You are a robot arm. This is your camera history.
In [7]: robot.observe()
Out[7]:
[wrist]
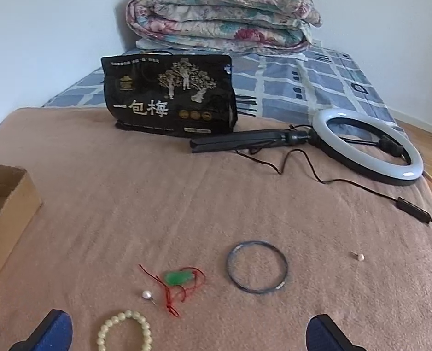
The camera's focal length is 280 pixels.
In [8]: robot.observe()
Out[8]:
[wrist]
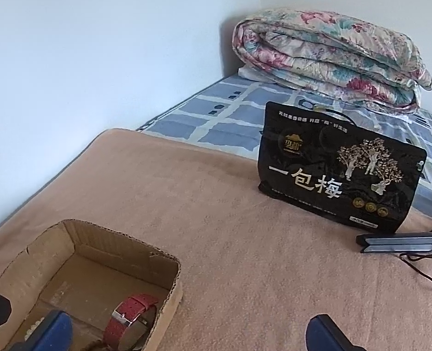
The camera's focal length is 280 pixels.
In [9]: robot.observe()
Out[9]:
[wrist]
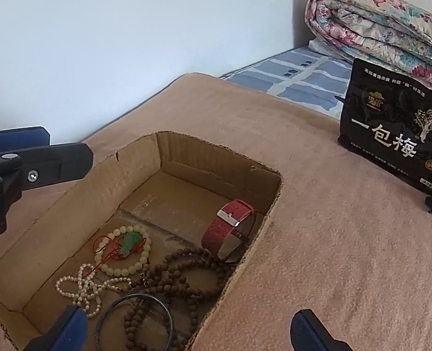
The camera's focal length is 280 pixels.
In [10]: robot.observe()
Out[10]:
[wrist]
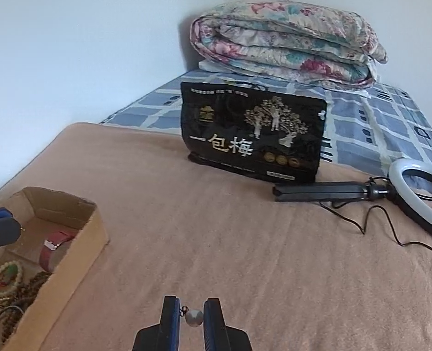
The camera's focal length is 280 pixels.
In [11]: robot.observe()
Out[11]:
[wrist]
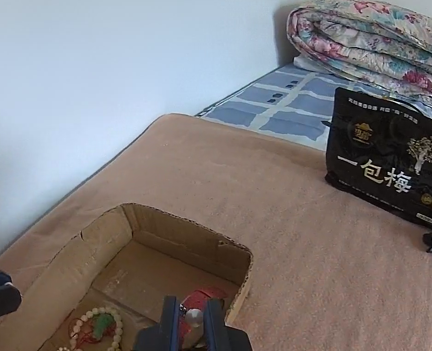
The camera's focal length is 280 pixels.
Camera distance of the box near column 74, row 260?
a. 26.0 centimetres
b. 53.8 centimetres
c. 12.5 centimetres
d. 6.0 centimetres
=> a
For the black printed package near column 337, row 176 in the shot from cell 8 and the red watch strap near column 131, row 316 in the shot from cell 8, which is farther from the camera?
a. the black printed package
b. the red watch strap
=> a
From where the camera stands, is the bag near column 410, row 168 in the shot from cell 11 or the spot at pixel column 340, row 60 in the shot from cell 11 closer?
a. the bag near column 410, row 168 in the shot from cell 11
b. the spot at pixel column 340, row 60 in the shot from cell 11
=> a
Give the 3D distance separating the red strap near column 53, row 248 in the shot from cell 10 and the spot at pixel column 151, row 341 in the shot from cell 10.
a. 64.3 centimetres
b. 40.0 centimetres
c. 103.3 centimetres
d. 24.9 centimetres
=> d
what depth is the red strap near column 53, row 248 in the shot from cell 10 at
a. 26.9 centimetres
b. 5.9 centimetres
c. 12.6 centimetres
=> a
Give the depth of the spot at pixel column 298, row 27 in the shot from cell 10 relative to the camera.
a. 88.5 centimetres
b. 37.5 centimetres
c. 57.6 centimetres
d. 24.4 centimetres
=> a
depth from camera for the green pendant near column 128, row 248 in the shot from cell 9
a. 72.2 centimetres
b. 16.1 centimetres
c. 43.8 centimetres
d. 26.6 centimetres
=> d
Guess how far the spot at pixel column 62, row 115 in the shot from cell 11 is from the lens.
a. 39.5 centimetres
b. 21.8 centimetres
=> a
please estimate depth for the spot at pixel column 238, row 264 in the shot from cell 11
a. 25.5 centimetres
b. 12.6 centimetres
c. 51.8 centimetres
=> a
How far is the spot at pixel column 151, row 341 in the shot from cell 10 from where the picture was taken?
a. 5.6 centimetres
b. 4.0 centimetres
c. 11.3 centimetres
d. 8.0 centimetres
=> d
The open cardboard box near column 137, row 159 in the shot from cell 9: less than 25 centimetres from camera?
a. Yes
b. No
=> b
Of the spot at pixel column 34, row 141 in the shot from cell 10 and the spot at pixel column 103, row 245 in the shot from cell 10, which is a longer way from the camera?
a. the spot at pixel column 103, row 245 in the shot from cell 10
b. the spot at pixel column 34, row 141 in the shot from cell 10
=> b
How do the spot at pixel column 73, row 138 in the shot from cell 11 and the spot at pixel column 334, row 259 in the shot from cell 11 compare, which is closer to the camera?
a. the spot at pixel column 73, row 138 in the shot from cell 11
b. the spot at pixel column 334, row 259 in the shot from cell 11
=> b
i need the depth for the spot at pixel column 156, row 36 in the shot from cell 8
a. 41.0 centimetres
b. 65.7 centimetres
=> b
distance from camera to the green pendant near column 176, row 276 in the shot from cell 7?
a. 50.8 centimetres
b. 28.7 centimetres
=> b
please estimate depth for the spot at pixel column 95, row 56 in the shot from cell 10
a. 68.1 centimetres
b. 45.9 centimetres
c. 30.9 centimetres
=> a
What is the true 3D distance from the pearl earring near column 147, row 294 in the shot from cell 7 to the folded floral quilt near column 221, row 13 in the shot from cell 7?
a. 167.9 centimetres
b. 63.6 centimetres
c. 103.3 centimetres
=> c
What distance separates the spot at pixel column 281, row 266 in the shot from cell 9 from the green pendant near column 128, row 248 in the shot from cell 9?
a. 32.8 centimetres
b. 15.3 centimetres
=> b
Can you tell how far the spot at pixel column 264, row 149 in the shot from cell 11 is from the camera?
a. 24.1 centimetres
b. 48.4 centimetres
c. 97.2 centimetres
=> b
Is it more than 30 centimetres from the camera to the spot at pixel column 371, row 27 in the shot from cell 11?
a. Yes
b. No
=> a
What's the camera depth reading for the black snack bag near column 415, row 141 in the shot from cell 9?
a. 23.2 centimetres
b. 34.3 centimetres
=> b
